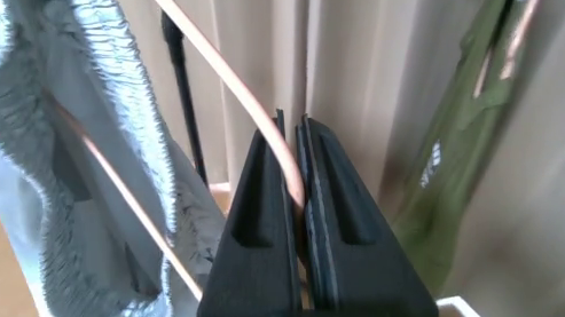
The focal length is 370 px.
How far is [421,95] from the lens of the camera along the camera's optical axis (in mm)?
707

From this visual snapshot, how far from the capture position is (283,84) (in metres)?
0.814

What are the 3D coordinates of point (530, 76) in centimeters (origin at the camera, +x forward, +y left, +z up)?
(60.6, -39.5, 13.2)

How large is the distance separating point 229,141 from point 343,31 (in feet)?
1.737

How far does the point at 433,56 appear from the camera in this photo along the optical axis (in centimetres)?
64.2

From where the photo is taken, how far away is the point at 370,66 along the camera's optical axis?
0.696 m

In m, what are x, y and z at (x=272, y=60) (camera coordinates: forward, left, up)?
(0.768, 0.022, 0.204)

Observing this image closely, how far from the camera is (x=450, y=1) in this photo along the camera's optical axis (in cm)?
56.9

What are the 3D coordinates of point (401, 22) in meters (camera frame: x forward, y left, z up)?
(0.617, -0.196, 0.225)

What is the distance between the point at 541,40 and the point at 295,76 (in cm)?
41.7

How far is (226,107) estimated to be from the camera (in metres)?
0.984

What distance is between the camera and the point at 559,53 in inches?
22.24

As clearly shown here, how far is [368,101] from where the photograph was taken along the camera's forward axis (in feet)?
2.461

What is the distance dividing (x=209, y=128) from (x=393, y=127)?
0.536 metres

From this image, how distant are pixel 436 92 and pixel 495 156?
0.181 metres

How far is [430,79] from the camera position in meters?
0.677
